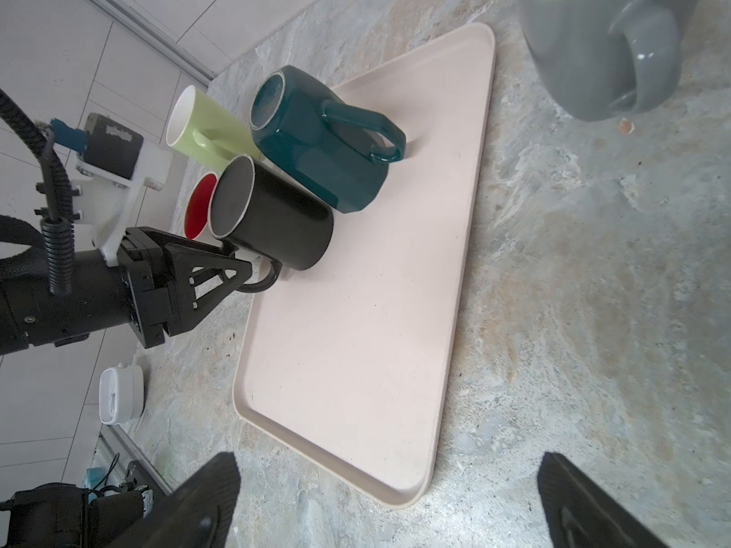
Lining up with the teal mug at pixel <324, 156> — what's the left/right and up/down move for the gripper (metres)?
Move 0.058 metres to the left and 0.066 metres up to align with the teal mug at pixel <324, 156>.

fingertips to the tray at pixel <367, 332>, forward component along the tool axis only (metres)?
I'd say 0.180 metres.

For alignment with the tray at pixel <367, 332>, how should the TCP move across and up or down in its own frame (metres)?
To center the tray at pixel <367, 332> on the tool axis, the gripper moves 0.022 metres to the left and 0.075 metres down.

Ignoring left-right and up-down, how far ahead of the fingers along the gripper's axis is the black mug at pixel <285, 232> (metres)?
Something like 0.239 metres.

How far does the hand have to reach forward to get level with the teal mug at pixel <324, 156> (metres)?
Close to 0.225 metres.

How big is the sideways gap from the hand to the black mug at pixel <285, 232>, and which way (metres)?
Something like 0.106 metres to the left.

